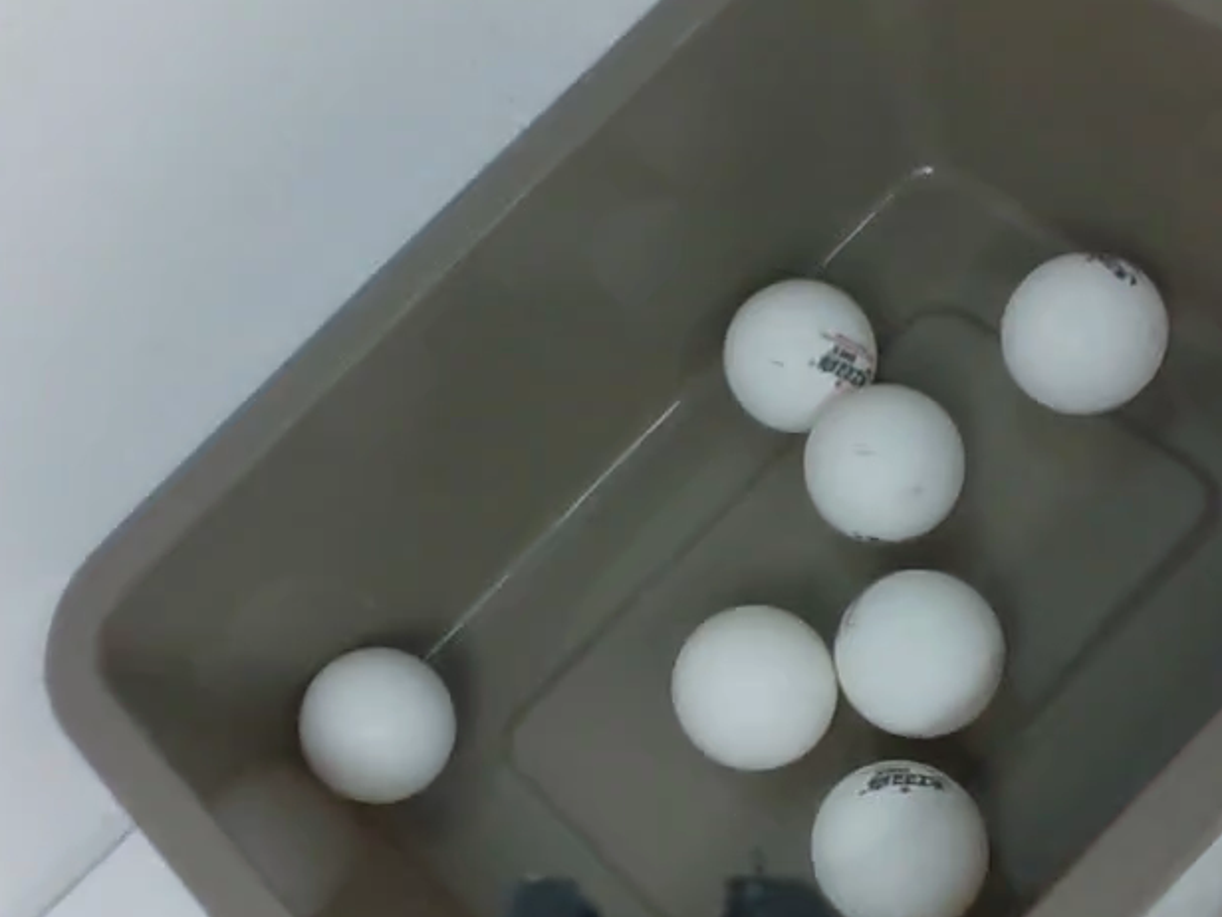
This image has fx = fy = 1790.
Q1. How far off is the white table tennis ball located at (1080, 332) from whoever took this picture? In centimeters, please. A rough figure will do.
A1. 43 centimeters

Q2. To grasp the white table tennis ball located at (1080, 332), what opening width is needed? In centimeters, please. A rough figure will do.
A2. 4 centimeters

